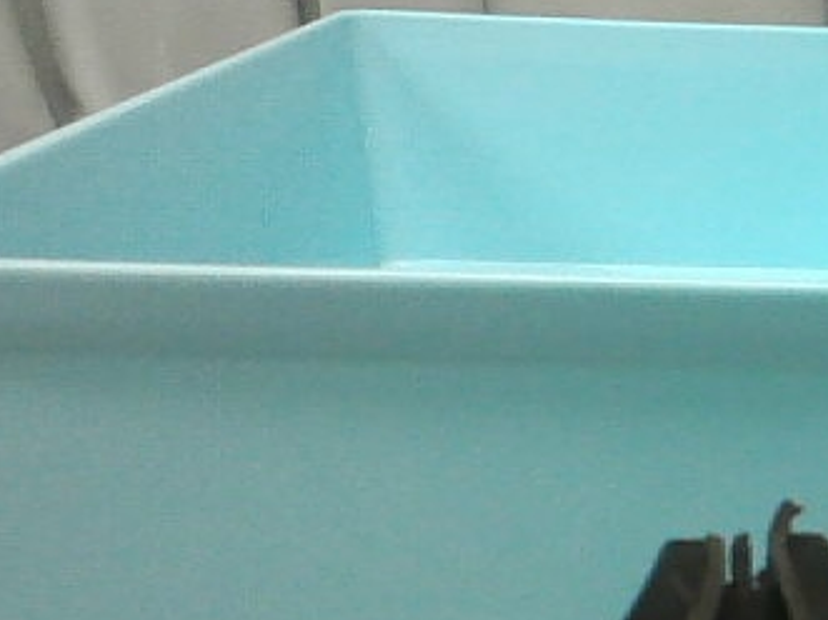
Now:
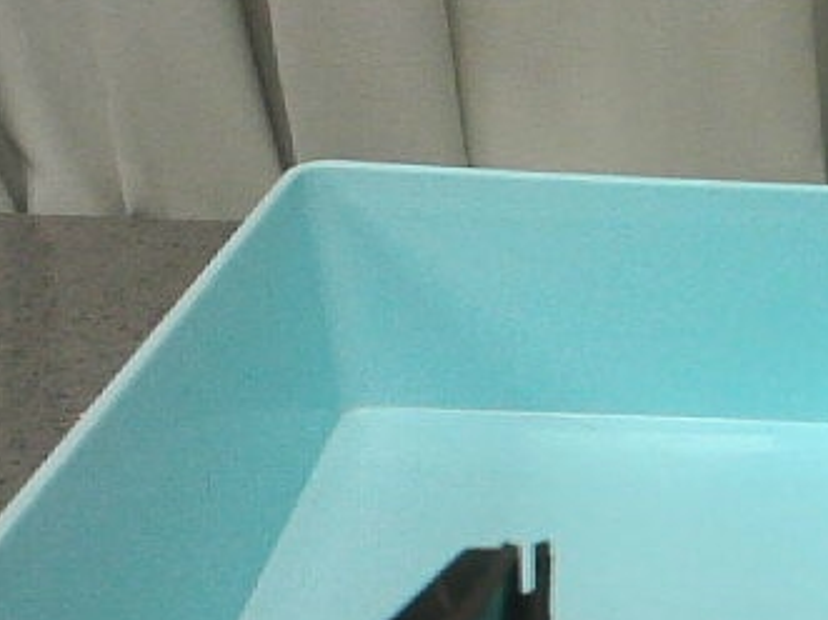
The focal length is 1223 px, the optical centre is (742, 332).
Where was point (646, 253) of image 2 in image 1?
[669, 96]
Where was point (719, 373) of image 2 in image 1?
[739, 223]
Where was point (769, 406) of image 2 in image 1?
[788, 257]
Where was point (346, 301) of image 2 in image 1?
[383, 148]
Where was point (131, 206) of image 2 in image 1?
hidden
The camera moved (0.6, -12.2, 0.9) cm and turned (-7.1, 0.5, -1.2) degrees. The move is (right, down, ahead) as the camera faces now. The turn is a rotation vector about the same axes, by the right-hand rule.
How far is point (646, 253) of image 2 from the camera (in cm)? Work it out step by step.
Same point in image 1: (669, 96)
Lens distortion: small
Corrected for the turn = (669, 96) rotated by (7.1, -0.5, 1.2) degrees = (662, -68)
Parallax in y = -68 - 253 = -321 px
Pixels from centre = -68 - 332 = -400 px
Depth = (focal length × move down - pixels from centre × move ahead) / parallax = (1223 × (-12.2) - (-400) × 0.9) / (-321) = (-14920.6 - (-360)) / (-321) = -14560.6 / (-321) = 45.4 cm
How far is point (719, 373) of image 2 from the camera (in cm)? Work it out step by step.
Same point in image 1: (739, 223)
Lens distortion: small
Corrected for the turn = (739, 223) rotated by (7.1, -0.5, 1.2) degrees = (732, 68)
Parallax in y = 68 - 373 = -305 px
Pixels from centre = 68 - 332 = -264 px
Depth = (focal length × move down - pixels from centre × move ahead) / parallax = (1223 × (-12.2) - (-264) × 0.9) / (-305) = (-14920.6 - (-237.6)) / (-305) = -14683 / (-305) = 48.1 cm
